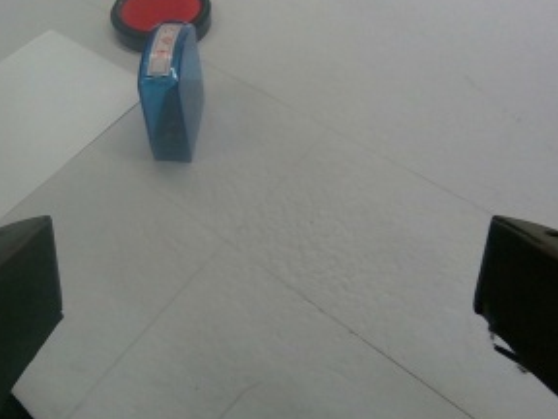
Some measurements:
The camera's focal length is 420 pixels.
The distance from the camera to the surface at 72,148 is 227 millimetres.
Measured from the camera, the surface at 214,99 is 252 millimetres away.
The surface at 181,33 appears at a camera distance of 194 millimetres.
